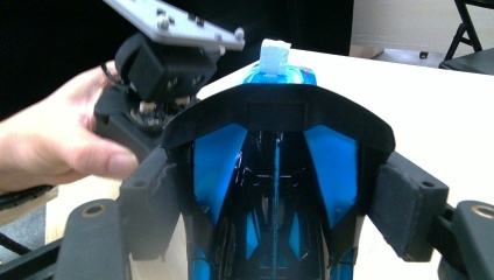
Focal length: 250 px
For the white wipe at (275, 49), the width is 4 centimeters.
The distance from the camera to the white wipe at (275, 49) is 32 centimeters.
